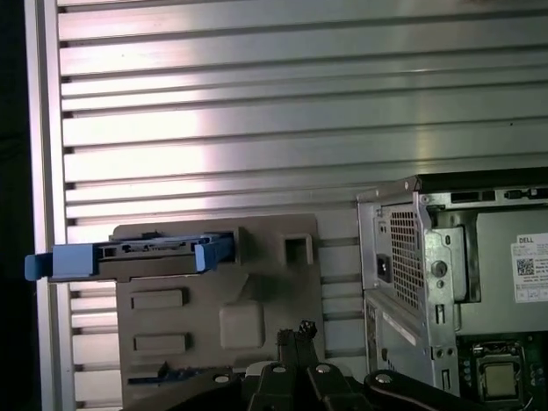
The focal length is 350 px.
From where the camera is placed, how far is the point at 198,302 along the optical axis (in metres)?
0.362

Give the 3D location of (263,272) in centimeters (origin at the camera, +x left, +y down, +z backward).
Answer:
(1.1, 7.1, -36.7)

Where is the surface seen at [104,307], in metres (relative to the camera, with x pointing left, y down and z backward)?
(0.184, 0.111, -0.373)

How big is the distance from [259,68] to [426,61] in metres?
0.182

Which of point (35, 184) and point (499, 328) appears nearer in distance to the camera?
point (499, 328)

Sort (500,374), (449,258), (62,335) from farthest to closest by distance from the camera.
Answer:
(62,335) → (500,374) → (449,258)

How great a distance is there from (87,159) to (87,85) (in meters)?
0.083

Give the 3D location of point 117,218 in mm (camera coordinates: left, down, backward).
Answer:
(171, 14, -378)

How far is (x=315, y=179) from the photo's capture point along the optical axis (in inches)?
14.82

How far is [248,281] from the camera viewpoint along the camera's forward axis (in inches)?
14.35

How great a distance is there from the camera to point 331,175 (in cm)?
37.6

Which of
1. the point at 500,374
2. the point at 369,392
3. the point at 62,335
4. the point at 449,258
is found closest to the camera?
the point at 369,392

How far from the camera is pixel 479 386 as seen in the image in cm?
34.6

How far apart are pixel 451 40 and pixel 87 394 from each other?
552 mm

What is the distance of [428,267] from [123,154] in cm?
32.4

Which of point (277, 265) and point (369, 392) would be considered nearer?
point (369, 392)

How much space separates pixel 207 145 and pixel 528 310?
12.29 inches

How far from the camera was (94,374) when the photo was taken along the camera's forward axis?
369mm

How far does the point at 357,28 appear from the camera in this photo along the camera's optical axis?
1.249 ft

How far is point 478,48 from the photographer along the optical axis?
0.379 meters

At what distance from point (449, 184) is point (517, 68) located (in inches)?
10.76

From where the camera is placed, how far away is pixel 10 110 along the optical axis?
121.6 centimetres

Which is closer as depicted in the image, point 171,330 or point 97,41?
point 171,330
